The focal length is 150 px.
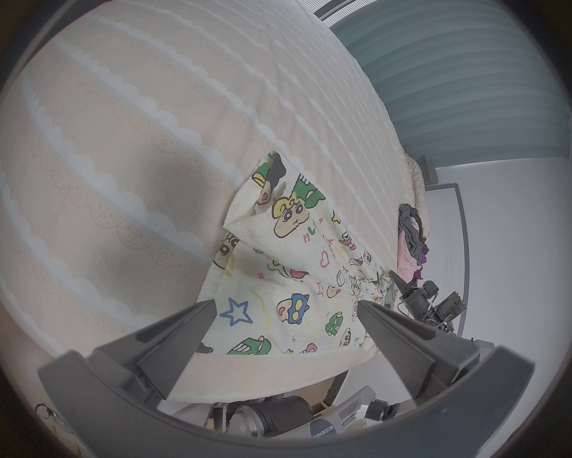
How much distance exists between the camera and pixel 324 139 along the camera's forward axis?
0.835 ft

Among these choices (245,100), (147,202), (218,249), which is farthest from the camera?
(245,100)

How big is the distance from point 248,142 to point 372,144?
48.0cm

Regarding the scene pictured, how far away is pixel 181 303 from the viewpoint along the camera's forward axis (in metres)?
0.105

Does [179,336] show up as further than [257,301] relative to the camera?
No

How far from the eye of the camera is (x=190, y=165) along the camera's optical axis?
0.385 feet

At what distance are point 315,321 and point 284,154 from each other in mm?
236

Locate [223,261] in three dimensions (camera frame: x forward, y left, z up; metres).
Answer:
(0.121, 0.052, -0.027)

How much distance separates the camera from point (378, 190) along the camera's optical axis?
1.401ft

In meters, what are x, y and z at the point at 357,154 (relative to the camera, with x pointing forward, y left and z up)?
(0.348, -0.182, 0.190)

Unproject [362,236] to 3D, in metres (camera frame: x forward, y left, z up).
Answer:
(0.327, -0.171, -0.016)

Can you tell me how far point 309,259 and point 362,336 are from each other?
1.070ft

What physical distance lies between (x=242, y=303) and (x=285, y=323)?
72mm

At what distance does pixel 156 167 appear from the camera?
3.87 inches

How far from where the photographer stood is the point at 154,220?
0.321 ft

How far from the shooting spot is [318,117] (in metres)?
0.250

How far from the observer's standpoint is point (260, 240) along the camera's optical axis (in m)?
0.124

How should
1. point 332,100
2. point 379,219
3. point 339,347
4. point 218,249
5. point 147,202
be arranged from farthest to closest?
point 379,219
point 332,100
point 339,347
point 218,249
point 147,202

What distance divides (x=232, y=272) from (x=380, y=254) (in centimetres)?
43.7

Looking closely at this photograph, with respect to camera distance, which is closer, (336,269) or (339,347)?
(336,269)

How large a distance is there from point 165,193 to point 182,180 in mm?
18

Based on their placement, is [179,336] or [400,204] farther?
[400,204]

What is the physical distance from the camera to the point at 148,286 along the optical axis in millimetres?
90
